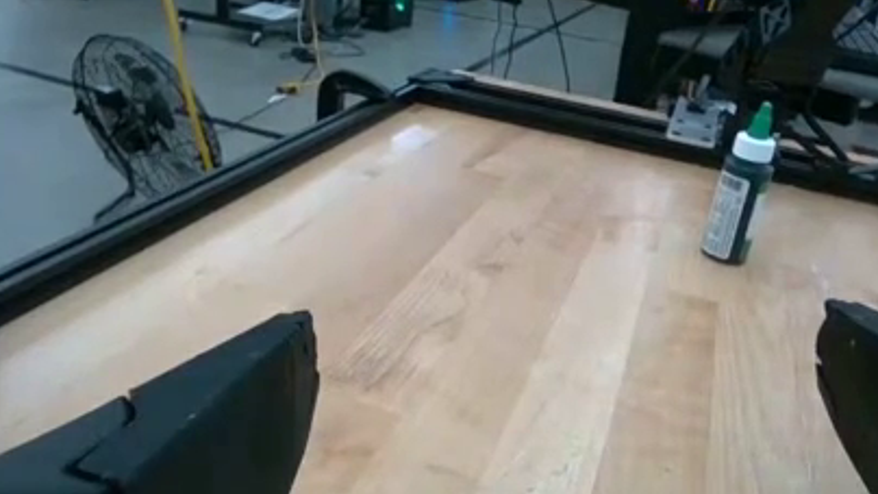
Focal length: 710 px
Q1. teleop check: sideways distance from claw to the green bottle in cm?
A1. 16.6 cm to the right

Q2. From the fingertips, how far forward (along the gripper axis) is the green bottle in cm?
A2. 39.3 cm

